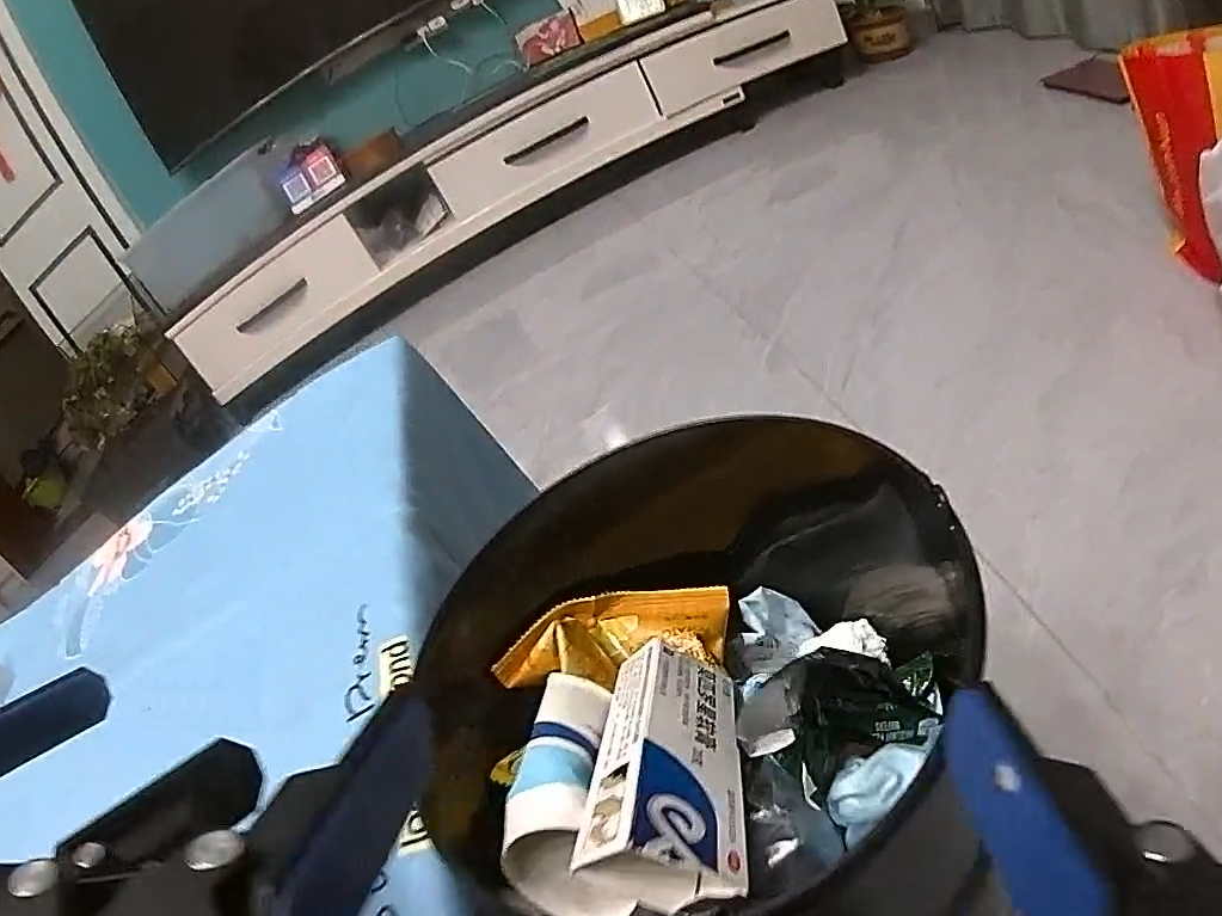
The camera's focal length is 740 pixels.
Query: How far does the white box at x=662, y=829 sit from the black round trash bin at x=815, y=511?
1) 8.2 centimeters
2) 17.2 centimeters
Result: 2
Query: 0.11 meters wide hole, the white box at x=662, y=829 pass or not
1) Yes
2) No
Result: 1
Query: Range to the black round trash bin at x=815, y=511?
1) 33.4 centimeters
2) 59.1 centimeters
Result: 1
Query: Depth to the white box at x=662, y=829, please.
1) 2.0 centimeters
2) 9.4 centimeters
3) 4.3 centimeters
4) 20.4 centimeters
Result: 4
